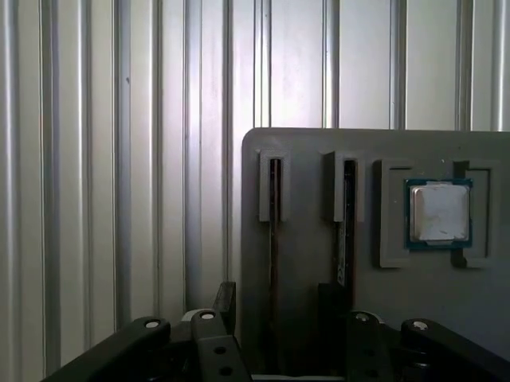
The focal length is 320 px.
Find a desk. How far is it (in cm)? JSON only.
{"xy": [120, 159], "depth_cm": 17.7}
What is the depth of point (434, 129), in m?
0.18
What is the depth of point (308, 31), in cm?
17.8
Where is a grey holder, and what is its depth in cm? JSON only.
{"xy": [303, 143], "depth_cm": 17.1}
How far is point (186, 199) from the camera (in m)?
0.18
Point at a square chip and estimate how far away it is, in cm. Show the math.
Pixel: (438, 212)
Edges: (439, 180), (439, 248)
Size in the image = 248 - 180 = 68 px
Actual size ~ 3.6 cm
Depth = focal length * actual size / size in the image = 320 * 3.6 / 68 = 16.9 cm
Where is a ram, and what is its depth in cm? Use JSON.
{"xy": [272, 216], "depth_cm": 15.4}
